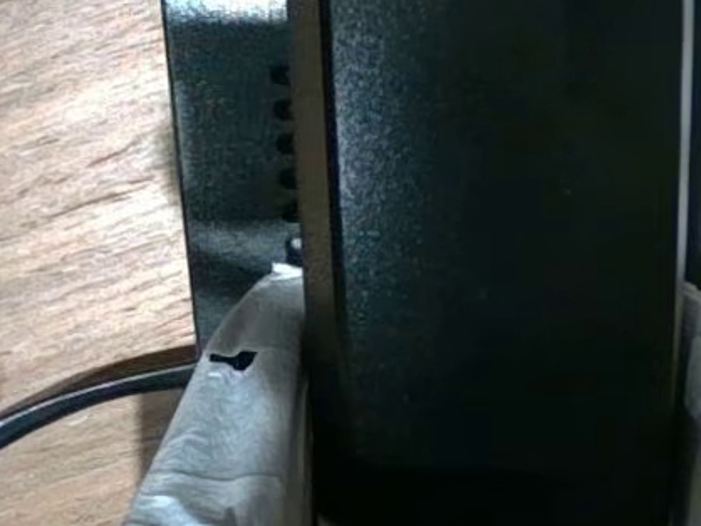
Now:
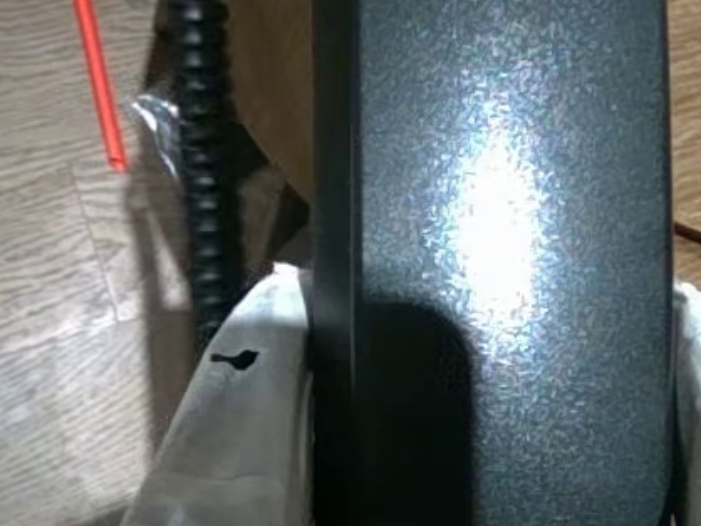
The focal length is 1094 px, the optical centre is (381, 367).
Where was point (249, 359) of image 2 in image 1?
on the gripper
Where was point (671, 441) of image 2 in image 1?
on the gripper
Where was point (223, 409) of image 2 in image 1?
on the gripper
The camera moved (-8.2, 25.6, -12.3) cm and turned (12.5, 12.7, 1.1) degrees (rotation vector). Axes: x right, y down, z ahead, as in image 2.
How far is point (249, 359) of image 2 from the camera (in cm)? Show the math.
Match in image 1: it moves with the camera, so can't triangulate
Depth by eye: about 9.3 cm
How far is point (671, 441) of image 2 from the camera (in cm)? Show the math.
Match in image 1: it moves with the camera, so can't triangulate
Depth by eye: about 9.4 cm
